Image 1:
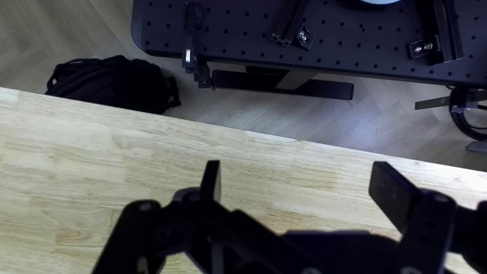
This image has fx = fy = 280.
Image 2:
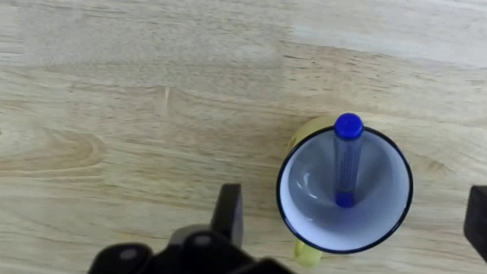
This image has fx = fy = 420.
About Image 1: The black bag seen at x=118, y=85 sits 84.2 centimetres from the camera.
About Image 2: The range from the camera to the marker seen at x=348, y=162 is 28.7 centimetres.
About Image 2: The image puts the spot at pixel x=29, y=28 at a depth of 37.9 centimetres.
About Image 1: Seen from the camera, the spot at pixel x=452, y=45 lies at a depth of 49.5 centimetres.
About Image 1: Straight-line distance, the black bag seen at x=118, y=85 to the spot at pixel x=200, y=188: 82.1 centimetres.
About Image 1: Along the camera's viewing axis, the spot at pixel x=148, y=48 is 51.0 centimetres out.
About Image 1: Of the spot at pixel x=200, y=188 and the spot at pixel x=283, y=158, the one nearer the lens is the spot at pixel x=200, y=188.
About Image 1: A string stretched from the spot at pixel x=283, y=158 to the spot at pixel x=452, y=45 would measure 35.8 centimetres.
